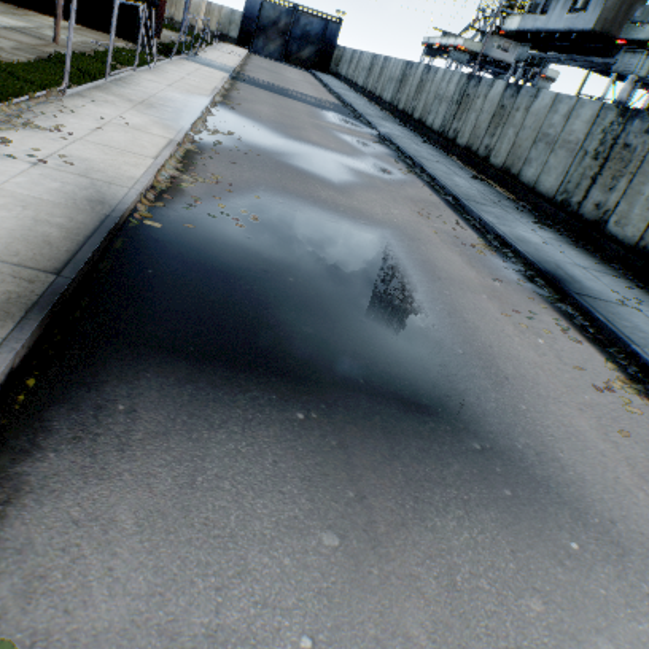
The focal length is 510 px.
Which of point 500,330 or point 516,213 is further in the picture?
point 516,213

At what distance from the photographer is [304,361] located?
516 cm

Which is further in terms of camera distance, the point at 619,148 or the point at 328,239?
the point at 619,148

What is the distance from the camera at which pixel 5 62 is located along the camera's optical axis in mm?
11489

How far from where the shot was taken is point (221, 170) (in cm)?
1008

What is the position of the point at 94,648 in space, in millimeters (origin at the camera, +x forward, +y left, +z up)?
(2514, 1103, -1524)

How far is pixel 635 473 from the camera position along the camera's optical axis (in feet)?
17.8

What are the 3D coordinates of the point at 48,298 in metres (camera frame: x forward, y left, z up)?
(4.30, 2.43, 0.24)

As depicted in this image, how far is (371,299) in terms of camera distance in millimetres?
6966

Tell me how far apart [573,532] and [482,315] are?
382cm

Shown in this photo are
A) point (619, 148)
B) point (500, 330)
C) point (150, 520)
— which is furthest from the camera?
point (619, 148)

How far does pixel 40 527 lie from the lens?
2.88m

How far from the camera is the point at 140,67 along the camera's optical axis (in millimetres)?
18030

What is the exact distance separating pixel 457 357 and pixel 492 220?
775 cm

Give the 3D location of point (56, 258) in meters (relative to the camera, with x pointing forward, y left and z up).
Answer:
(4.88, 2.70, 0.67)

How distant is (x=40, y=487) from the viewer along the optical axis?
3.07m

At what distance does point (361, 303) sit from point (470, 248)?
16.0 feet

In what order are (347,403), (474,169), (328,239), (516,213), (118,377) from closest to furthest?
(118,377), (347,403), (328,239), (516,213), (474,169)

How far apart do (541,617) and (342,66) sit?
5955 cm

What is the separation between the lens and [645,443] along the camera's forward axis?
604 centimetres

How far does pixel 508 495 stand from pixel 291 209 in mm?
6374

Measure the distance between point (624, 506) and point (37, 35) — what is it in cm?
2205
